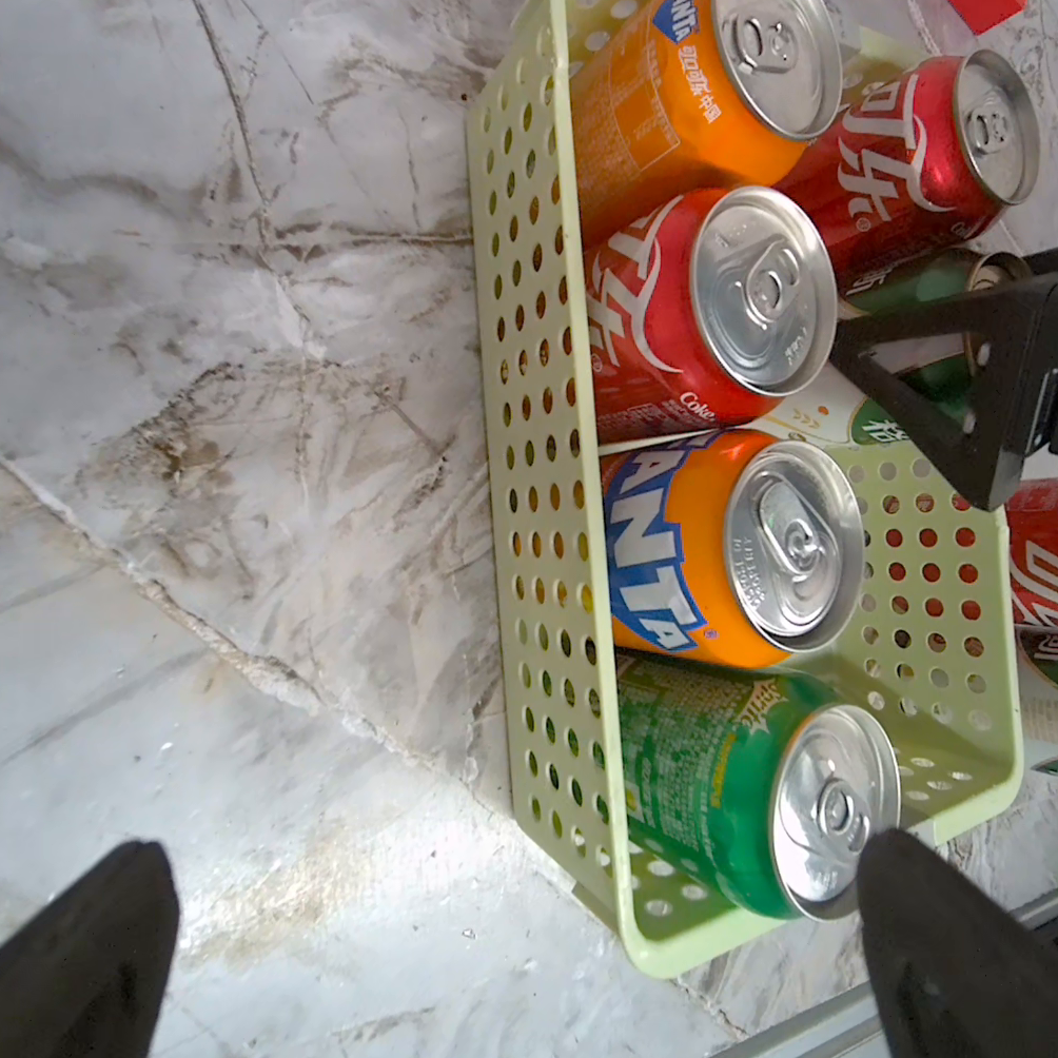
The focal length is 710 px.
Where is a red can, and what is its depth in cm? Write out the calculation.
Location: (711, 282)
Edges: (588, 324), (835, 295)
Size in the image = √((835 - 588)² + (324 - 295)²) = 249 px
Actual size ≈ 7.2 cm
Depth = focal length × actual size / size in the image = 710 × 7.2 / 249 = 20.5 cm
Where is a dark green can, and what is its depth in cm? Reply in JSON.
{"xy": [761, 770], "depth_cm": 18.9}
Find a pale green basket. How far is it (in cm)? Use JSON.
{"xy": [937, 691], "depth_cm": 32.0}
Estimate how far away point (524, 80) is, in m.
0.235
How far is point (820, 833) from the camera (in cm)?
19.3
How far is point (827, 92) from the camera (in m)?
0.218
